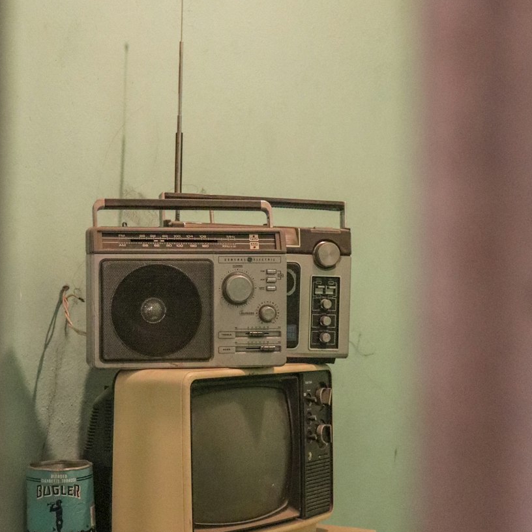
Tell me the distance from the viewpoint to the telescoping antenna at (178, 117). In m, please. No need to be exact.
The telescoping antenna at (178, 117) sits about 2.7 m away.
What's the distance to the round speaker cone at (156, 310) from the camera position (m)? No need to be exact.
Roughly 2.4 m from the viewpoint.
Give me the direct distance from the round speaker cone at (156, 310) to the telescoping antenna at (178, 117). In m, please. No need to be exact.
Roughly 0.5 m.
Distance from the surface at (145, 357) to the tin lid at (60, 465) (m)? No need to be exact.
Somewhere around 0.2 m.
